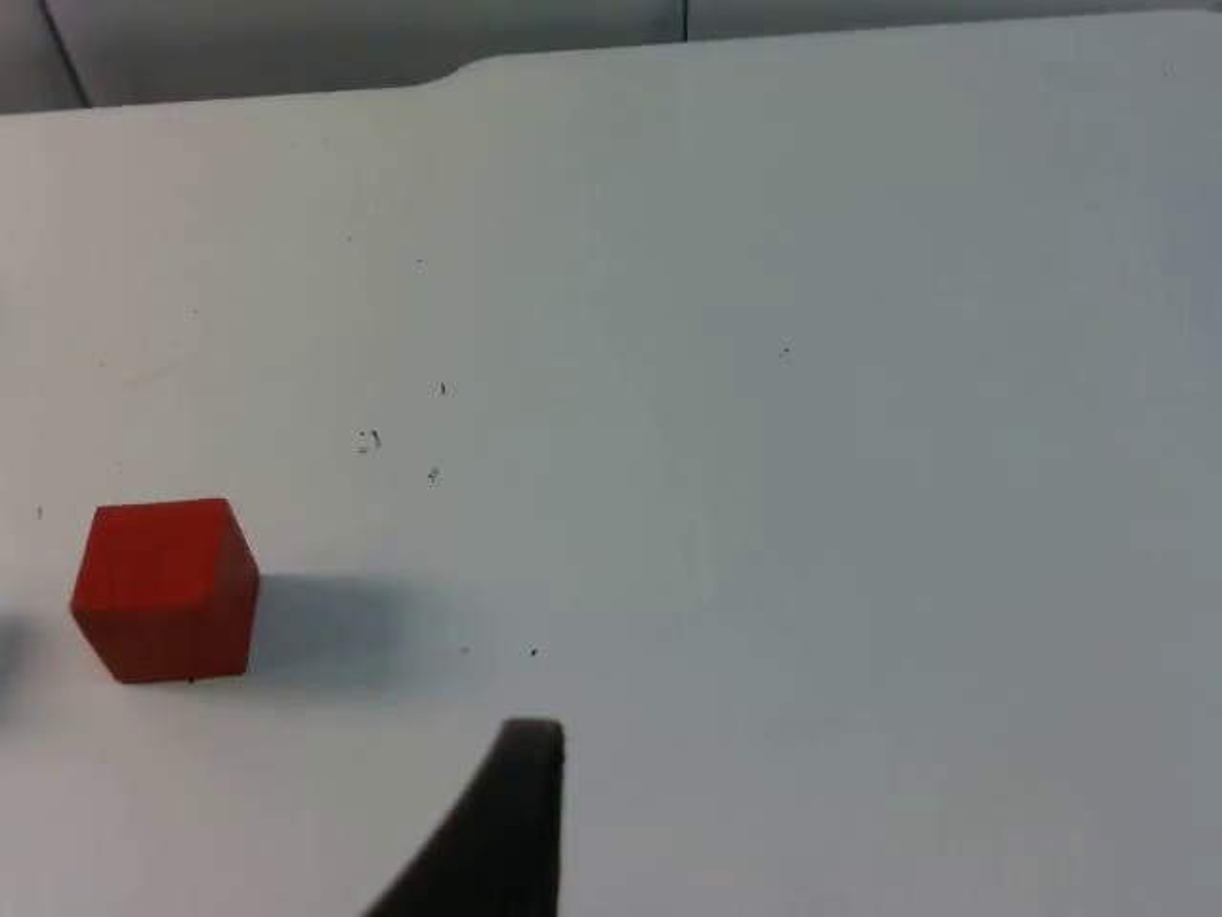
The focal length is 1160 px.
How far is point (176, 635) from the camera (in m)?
0.430
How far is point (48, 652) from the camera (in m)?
0.466
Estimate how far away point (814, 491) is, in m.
0.505
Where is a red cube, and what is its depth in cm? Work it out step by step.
Pixel: (167, 589)
Edge pixels: (70, 596), (257, 587)
Size in the image = √((257 - 70)² + (596 - 587)²) = 187 px
Real size ≈ 7.1 cm
Distance from the camera = focal length × real size / size in the image = 1160 × 7.1 / 187 = 44.0 cm
